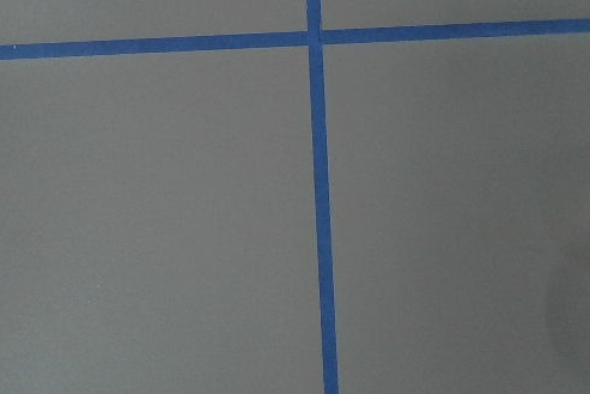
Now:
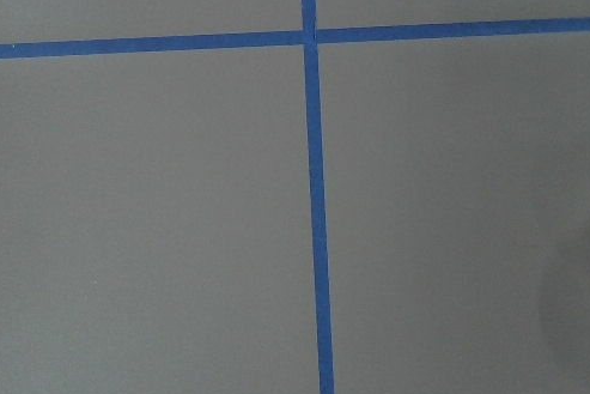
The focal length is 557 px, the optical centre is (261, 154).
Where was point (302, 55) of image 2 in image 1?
[306, 56]
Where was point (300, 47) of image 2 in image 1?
[305, 48]
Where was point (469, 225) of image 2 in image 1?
[475, 229]
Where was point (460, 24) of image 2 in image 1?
[466, 25]
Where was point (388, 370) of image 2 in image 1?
[393, 374]
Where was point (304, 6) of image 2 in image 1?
[309, 7]
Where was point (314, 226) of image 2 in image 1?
[318, 230]
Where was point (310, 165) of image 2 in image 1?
[315, 168]
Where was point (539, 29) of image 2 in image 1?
[546, 30]
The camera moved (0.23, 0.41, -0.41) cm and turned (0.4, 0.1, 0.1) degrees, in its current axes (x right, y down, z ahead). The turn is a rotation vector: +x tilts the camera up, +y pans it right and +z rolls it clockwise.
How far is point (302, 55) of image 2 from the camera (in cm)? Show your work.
Same point in image 1: (306, 56)
Lens distortion: small
With the camera's turn undone = (306, 56) rotated by (-0.4, -0.1, -0.1) degrees = (305, 60)
Disparity in y = 60 - 55 = 5 px, too small to triangulate
Depth by eye ≈ 38.5 cm
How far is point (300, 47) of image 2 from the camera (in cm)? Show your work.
Same point in image 1: (305, 48)
Lens distortion: small
With the camera's turn undone = (305, 48) rotated by (-0.4, -0.1, -0.1) degrees = (304, 52)
Disparity in y = 52 - 47 = 5 px, too small to triangulate
Depth by eye ≈ 38.5 cm
